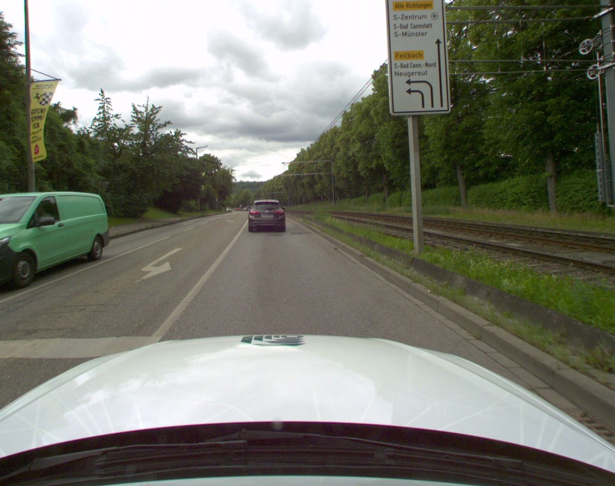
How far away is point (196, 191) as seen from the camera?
4600 centimetres

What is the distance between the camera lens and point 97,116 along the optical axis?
2903 centimetres

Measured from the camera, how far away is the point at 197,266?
8.26m

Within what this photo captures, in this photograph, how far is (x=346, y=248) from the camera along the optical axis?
36.3ft

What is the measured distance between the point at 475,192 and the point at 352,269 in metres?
20.5

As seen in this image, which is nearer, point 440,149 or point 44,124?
point 44,124

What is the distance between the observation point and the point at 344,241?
39.8 ft

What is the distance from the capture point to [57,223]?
308 inches

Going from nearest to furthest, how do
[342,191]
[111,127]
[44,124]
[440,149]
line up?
[44,124] < [440,149] < [111,127] < [342,191]

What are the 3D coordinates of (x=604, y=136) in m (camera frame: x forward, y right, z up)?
(15.39, 11.18, 4.10)

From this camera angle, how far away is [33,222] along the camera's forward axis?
7308 mm

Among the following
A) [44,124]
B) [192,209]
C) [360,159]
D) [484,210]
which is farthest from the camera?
[192,209]

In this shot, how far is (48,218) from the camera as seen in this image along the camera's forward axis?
759 centimetres

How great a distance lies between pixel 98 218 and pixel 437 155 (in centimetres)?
2381

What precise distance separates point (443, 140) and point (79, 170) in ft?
79.4

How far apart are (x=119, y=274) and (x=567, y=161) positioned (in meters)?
19.8

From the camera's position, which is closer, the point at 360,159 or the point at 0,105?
the point at 0,105

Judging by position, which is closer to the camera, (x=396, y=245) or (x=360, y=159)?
(x=396, y=245)

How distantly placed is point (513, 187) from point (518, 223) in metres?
6.05

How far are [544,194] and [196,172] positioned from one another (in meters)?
36.2

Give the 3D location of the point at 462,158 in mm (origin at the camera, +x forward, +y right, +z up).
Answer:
(25974, 10090, 5627)

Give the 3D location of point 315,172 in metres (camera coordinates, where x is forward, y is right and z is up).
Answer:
(73.82, 1.21, 13.62)

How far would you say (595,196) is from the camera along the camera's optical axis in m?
16.8
